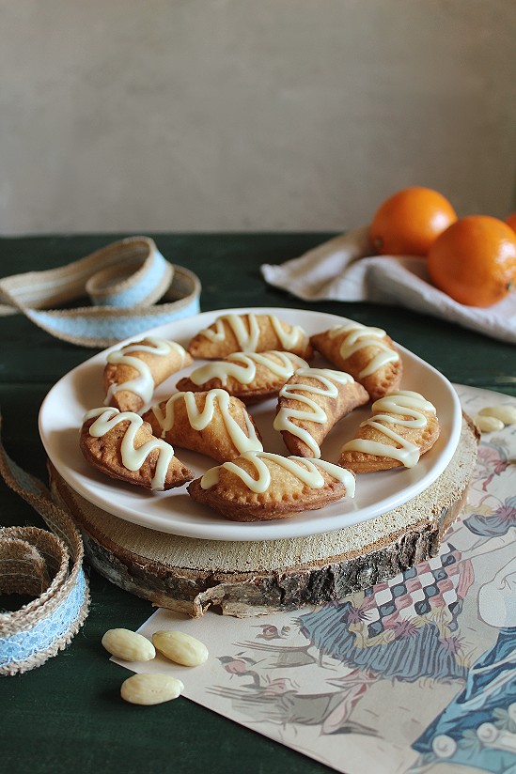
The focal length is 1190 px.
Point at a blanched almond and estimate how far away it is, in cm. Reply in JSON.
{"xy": [150, 688], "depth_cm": 57.9}
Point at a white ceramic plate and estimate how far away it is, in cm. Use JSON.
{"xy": [206, 519], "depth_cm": 63.1}
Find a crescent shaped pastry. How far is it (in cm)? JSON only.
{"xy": [271, 486], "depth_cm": 62.5}
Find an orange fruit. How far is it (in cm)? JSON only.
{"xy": [410, 222], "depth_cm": 98.5}
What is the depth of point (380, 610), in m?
0.629
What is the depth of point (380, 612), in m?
0.627
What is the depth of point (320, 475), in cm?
63.2
